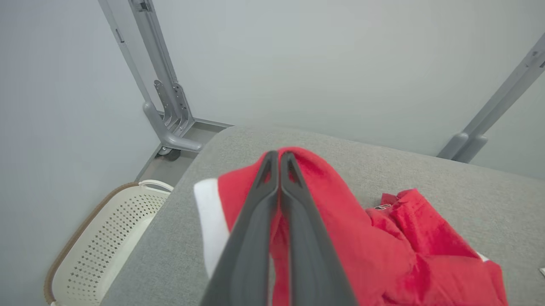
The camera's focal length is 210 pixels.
1. Let me check the distance from the white perforated basket at pixel (98, 246) to the spot at pixel (105, 33). Answer in inches.
21 inches.
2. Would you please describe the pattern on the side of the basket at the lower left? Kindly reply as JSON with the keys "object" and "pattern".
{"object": "basket", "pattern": "rows of small holes"}
3. Depth of the spot at pixel (105, 33) from the viewer in inches?
19 inches.
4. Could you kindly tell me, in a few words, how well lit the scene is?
Brightly and fairly evenly lit.
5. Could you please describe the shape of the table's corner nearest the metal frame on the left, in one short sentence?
The corner of the table is rounded.
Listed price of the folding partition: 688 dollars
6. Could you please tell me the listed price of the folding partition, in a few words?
688 dollars
